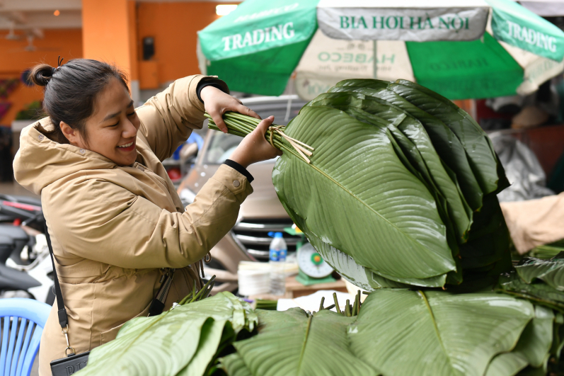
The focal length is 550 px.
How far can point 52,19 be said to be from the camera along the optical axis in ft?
49.2

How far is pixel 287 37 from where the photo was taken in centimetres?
350

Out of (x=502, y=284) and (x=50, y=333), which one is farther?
(x=50, y=333)

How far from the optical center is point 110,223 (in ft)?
4.23

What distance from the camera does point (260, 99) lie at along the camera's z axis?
5.67 m

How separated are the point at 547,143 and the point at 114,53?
5568 mm

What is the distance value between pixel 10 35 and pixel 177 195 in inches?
598

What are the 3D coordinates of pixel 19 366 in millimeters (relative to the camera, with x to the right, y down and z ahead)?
(-926, 629, 1933)

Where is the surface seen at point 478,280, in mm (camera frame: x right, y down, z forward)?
(389, 182, 1089)

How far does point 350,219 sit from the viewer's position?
44.7 inches

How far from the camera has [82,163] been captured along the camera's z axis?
137 centimetres

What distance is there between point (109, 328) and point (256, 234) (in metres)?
2.84

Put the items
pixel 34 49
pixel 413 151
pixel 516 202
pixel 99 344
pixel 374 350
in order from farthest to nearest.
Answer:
pixel 34 49, pixel 516 202, pixel 99 344, pixel 413 151, pixel 374 350

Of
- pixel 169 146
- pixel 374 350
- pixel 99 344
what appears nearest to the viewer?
pixel 374 350

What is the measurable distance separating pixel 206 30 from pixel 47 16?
42.7 ft

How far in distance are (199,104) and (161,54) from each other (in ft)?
35.0

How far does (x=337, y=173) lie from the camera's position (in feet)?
3.80

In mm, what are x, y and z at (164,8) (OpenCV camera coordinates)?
(-2456, -3740, 11682)

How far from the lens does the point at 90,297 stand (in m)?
1.41

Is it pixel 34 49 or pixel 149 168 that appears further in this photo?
pixel 34 49

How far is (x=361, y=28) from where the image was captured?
3.40m

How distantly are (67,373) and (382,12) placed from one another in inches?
111

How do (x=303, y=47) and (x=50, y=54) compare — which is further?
(x=50, y=54)
